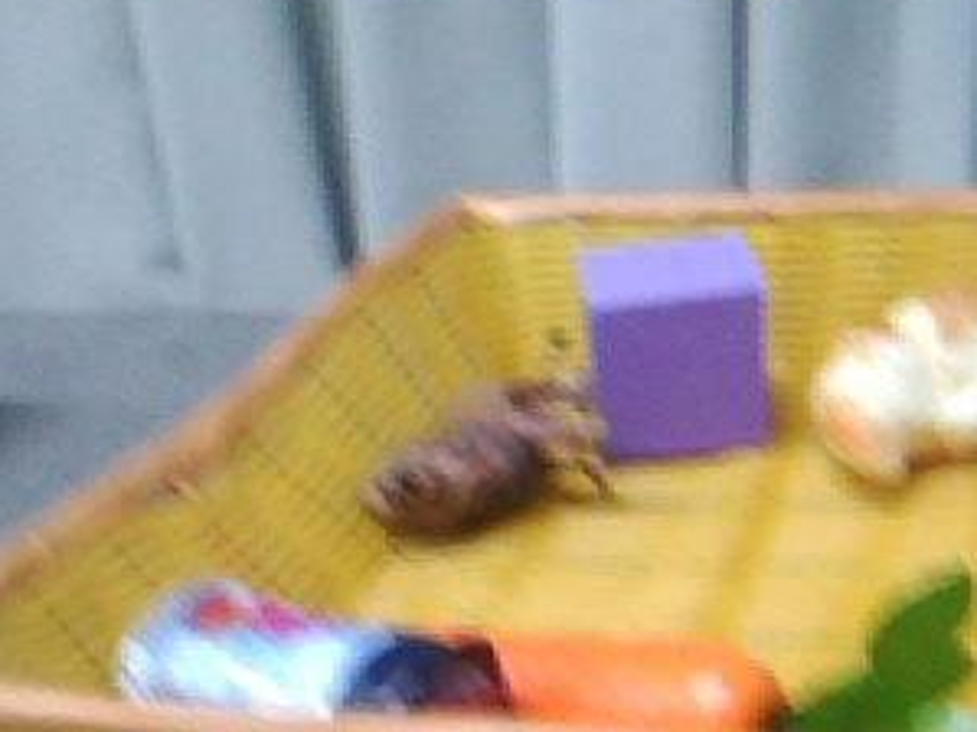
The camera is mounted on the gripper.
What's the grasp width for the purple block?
5.6 centimetres
